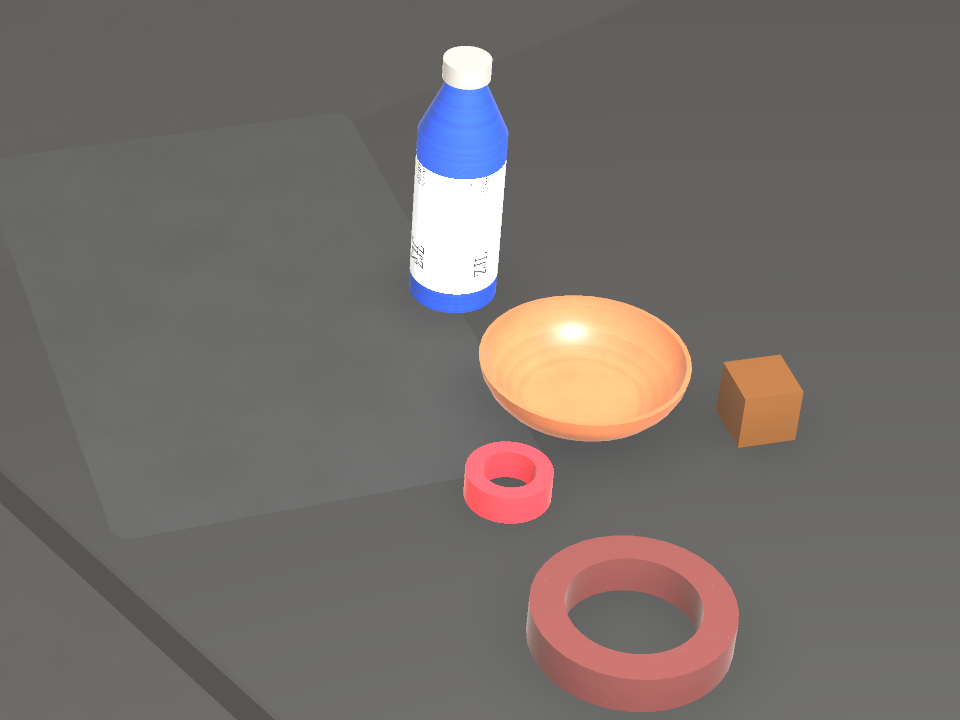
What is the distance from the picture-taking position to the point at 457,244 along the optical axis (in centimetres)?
158.7

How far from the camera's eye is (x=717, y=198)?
1744 mm

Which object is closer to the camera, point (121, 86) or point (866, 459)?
point (866, 459)

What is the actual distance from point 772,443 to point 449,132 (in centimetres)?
27.3

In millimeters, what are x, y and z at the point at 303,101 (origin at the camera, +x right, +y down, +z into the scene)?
(-221, -323, 3162)

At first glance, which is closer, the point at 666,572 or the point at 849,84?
the point at 666,572

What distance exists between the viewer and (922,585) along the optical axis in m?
1.441

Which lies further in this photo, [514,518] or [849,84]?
[849,84]

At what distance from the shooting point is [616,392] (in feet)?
5.112

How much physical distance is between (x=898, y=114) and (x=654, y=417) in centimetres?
45.8

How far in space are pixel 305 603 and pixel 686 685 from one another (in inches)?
8.52

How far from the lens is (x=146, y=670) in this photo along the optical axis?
235.5 centimetres

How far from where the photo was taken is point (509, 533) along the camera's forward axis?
1454 millimetres

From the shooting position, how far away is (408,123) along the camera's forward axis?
179.7 cm

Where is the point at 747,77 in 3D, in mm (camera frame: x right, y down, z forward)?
(198, -209, 1876)

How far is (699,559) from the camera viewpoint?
141.0cm

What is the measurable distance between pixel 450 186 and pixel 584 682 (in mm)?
361
